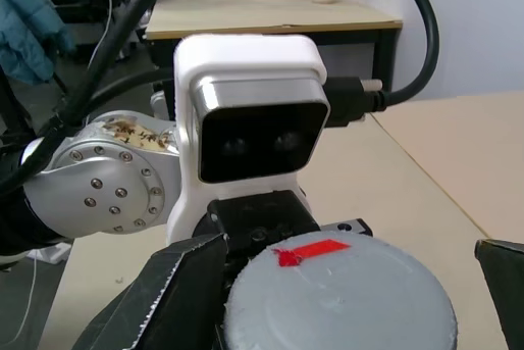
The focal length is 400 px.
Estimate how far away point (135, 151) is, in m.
0.192
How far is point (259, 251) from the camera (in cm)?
14.1
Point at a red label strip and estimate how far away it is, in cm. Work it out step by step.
Pixel: (289, 256)
Opposite edges: (279, 258), (349, 245)
Apparent size = sqrt((349 - 279)**2 + (258 - 245)**2) = 71 px
Actual size ~ 1.7 cm
Distance from the camera = focal length * actual size / apparent size = 400 * 1.7 / 71 = 9.6 cm
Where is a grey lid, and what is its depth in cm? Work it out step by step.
Pixel: (345, 333)
Opposite edges: (225, 324), (456, 324)
Apparent size = 456 - 225 = 231 px
Actual size ~ 4.7 cm
Distance from the camera = focal length * actual size / apparent size = 400 * 4.7 / 231 = 8.1 cm
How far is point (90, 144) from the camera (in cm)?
18.9
